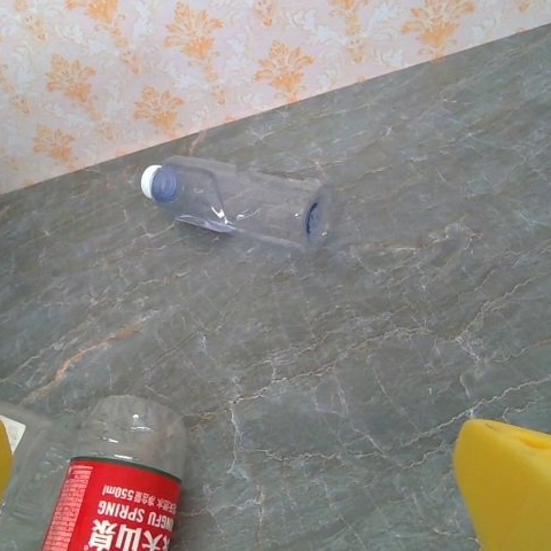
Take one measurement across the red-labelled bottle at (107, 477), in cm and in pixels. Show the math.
Physical size ≈ 6.0 cm
Endpoints: (69, 470), (179, 490)
Size in pixels = √((179 − 69)² + (490 − 470)²) = 112 px
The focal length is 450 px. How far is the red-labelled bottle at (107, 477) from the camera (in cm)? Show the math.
Depth = focal length × physical size ÷ size in pixels = 450 × 6.0 ÷ 112 = 24.1 cm
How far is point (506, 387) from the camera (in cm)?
23.9
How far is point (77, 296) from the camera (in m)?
0.412
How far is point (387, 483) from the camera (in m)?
0.233
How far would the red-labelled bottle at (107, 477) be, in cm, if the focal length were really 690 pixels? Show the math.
Depth = focal length × physical size ÷ size in pixels = 690 × 6.0 ÷ 112 = 37.0 cm
